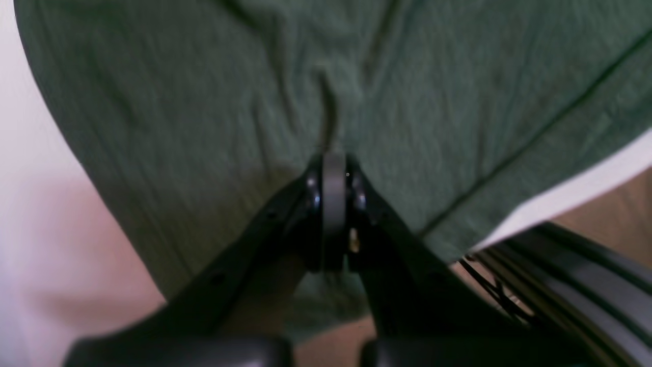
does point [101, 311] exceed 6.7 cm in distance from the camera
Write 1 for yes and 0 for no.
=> 1
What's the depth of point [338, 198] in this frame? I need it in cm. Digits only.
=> 9.5
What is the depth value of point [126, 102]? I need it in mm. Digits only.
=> 139
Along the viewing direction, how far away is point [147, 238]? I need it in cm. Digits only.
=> 15.5
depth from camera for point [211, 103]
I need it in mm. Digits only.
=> 140
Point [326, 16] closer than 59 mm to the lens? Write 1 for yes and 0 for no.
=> 0
